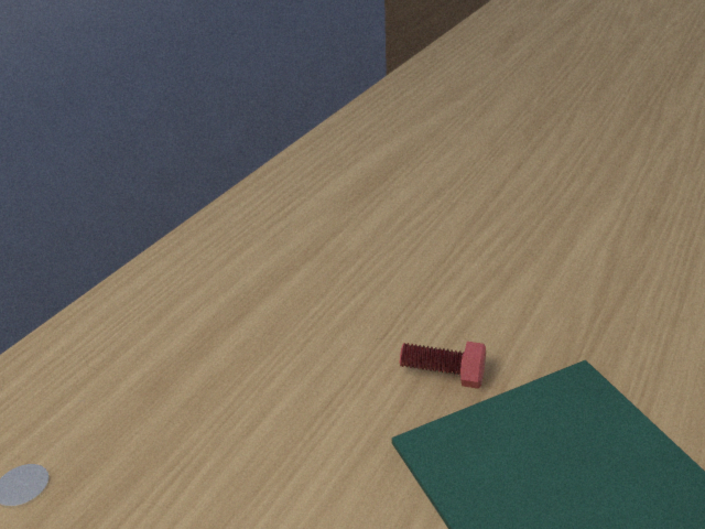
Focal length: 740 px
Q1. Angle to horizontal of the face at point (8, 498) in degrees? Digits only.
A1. 1

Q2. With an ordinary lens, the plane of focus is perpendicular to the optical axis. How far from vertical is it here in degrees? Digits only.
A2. 35

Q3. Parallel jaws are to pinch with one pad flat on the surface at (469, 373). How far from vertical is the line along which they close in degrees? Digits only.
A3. 60

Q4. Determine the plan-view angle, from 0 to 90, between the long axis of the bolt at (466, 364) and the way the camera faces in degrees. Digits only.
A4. 72

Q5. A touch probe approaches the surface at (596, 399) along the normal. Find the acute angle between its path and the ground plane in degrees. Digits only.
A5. 90

